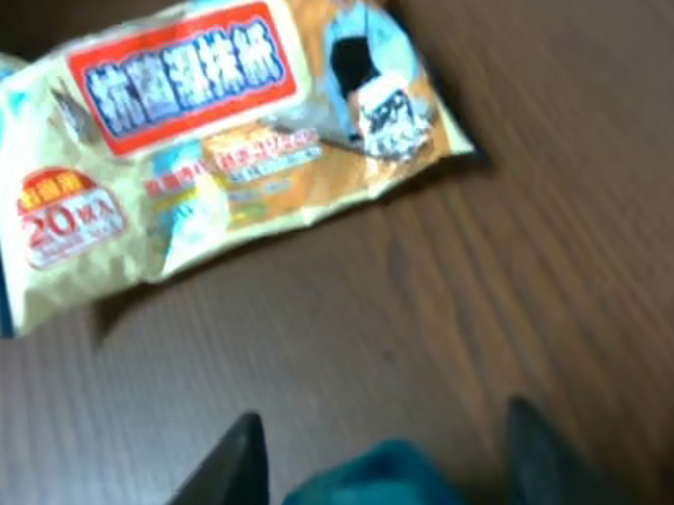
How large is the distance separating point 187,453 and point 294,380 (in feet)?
0.168

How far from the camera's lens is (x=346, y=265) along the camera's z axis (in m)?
0.237

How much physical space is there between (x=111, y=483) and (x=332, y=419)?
9.2 cm

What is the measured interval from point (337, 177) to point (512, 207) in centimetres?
8.1

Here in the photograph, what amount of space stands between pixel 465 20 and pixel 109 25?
0.695 feet

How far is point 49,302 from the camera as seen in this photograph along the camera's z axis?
0.220 metres

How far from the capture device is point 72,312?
0.251m

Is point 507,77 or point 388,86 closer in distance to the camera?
point 388,86

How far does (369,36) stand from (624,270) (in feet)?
0.488

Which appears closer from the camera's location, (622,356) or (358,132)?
(622,356)

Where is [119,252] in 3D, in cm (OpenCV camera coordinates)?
(-8.9, 0.0, 22.5)

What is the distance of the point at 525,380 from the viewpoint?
0.204m

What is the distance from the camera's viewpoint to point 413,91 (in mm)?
225

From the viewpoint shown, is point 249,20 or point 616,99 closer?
point 249,20

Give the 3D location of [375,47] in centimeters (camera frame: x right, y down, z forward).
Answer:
(1.7, -8.9, 23.0)

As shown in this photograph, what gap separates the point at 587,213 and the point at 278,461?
169 millimetres

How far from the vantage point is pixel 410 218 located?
24.2 cm

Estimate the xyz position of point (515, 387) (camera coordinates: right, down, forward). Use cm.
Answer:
(7.1, 5.3, 20.3)

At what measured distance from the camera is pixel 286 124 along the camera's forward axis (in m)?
0.228

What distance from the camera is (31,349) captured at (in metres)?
0.247

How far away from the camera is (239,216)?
0.236 m

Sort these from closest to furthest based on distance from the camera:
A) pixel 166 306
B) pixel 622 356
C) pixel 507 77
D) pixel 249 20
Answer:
pixel 622 356, pixel 249 20, pixel 166 306, pixel 507 77

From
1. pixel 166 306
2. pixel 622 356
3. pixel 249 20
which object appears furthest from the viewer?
pixel 166 306
